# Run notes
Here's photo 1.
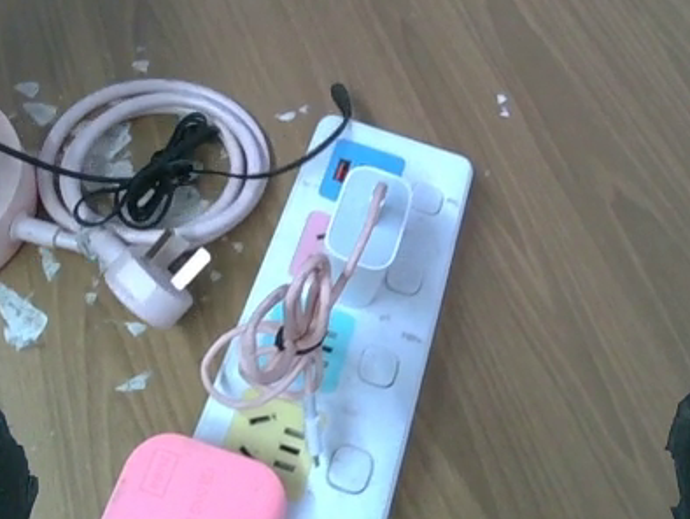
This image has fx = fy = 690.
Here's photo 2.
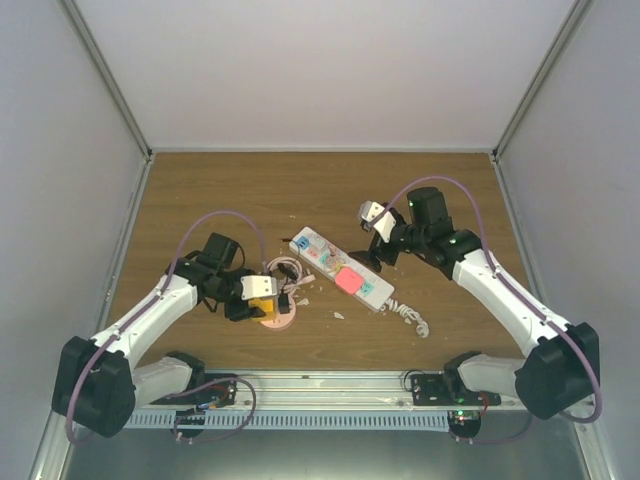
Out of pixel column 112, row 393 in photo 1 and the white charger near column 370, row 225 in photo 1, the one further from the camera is pixel column 112, row 393 in photo 1.
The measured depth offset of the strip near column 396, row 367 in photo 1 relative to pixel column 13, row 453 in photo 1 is 188 mm.
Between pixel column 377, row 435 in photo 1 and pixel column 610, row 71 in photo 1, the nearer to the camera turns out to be pixel column 377, row 435 in photo 1.
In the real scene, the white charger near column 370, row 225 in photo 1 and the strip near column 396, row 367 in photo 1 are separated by 88 mm, point to point.
